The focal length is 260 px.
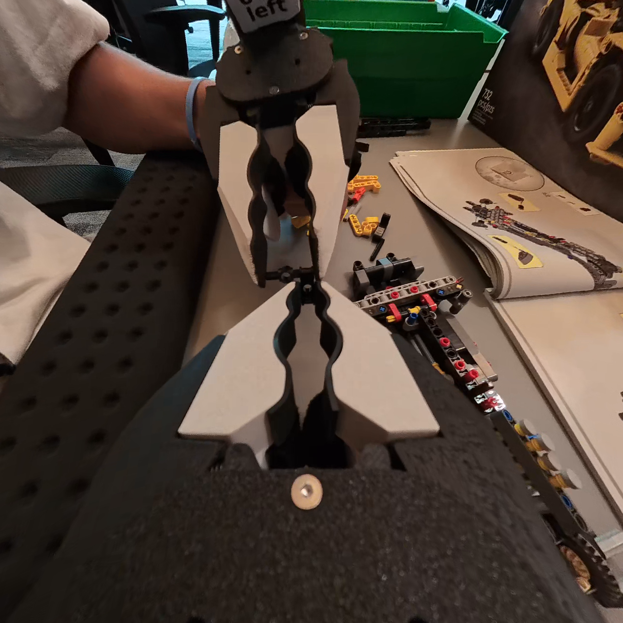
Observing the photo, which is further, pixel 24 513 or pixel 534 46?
pixel 534 46

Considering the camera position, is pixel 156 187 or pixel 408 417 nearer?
pixel 408 417

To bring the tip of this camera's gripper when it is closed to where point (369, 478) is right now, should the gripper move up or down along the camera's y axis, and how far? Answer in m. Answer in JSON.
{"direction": "down", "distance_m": 0.048}

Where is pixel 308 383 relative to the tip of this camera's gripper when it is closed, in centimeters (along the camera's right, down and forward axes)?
(-0.2, 6.6, 3.1)

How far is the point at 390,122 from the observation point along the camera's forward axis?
39.3 centimetres

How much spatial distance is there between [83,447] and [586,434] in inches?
11.71

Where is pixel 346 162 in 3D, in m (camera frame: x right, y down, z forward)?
(0.019, -0.082, 0.144)

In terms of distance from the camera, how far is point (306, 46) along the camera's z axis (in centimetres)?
15.7

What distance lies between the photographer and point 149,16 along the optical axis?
30.92 inches

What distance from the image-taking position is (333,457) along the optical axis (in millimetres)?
158

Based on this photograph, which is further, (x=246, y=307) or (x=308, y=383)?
(x=246, y=307)

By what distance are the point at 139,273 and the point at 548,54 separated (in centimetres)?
51.4

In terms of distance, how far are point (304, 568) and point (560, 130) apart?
19.09 inches

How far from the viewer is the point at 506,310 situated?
21.9 cm

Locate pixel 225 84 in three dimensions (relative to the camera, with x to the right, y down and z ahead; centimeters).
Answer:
(-5.3, -13.8, 15.9)

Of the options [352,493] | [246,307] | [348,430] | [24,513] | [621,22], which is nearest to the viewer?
[352,493]

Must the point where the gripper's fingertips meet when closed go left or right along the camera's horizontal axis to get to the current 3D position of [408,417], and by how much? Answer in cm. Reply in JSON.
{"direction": "right", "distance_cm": 2.6}

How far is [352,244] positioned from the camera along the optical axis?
0.867ft

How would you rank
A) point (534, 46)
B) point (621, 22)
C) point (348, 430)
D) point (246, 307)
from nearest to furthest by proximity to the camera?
point (348, 430)
point (246, 307)
point (621, 22)
point (534, 46)

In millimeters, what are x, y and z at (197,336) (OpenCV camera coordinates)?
(-88, 19, 201)

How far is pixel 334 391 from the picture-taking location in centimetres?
7.4

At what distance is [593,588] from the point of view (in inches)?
4.63

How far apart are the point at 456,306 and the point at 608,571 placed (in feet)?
0.491

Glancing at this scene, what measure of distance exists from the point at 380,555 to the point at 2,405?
0.218m

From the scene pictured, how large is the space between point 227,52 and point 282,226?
13.6cm

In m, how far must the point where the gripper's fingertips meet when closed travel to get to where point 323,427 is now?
0.091

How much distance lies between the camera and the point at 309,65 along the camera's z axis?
0.154 m
